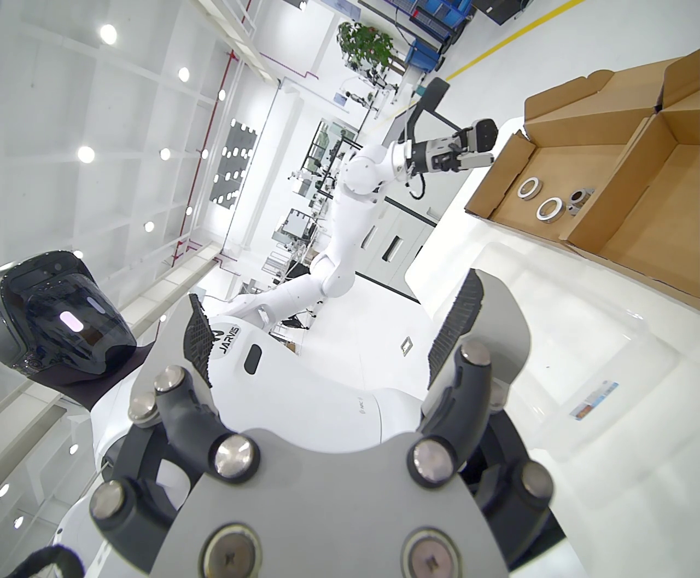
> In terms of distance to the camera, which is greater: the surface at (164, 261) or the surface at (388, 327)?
surface at (164, 261)
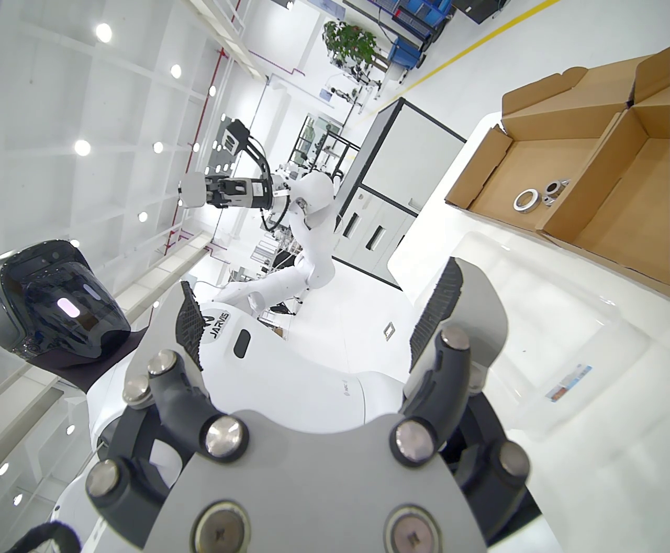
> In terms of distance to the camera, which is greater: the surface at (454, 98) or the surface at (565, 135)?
surface at (454, 98)
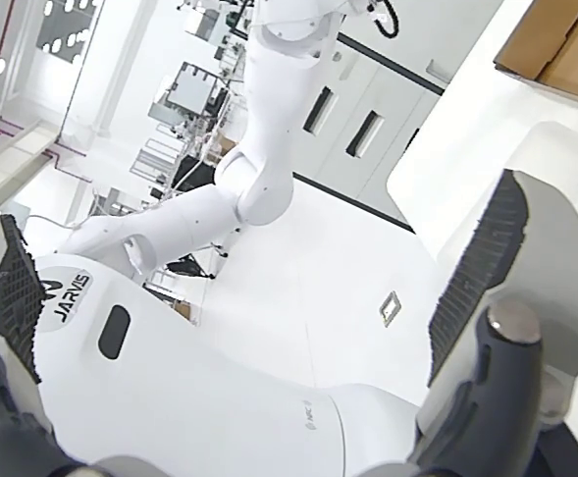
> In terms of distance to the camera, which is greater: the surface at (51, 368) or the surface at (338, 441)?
surface at (338, 441)
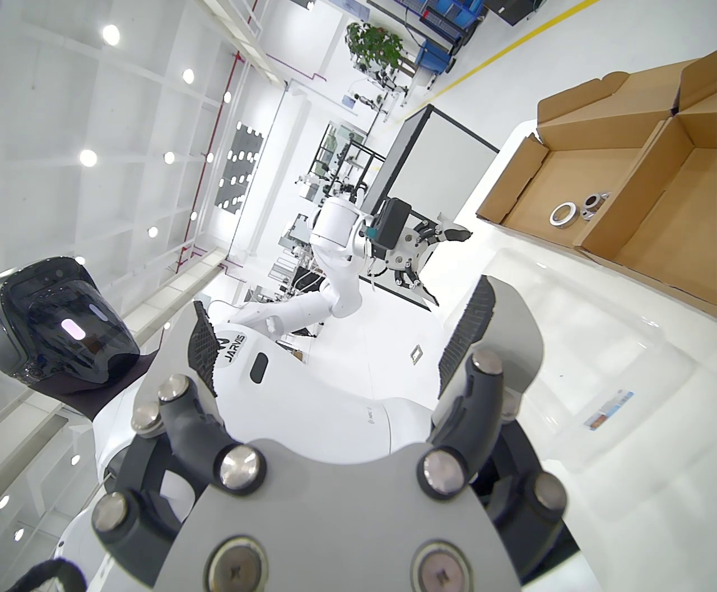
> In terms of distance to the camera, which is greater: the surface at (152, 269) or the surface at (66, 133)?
surface at (152, 269)
